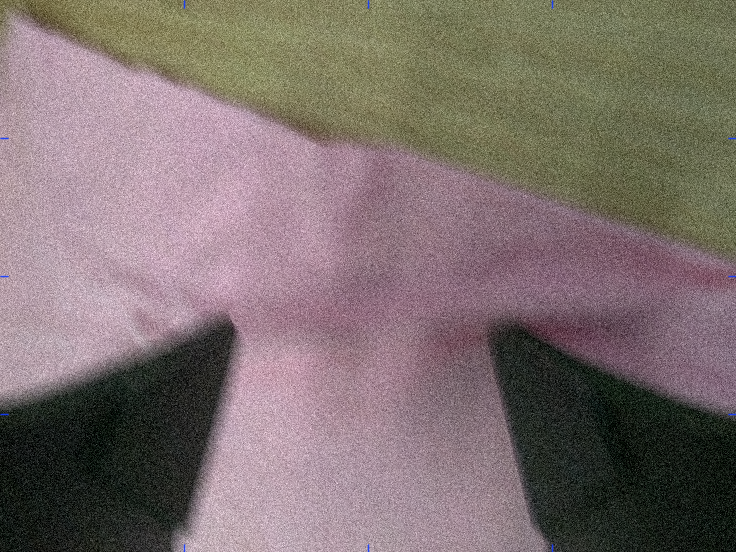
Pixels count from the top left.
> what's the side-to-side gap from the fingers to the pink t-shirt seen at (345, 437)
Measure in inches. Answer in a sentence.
The left-right offset of the pink t-shirt seen at (345, 437) with respect to the end effector is 0.3 inches to the left.
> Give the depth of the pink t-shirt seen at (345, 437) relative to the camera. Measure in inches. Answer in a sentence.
The camera sees the pink t-shirt seen at (345, 437) at a depth of 7.0 inches.
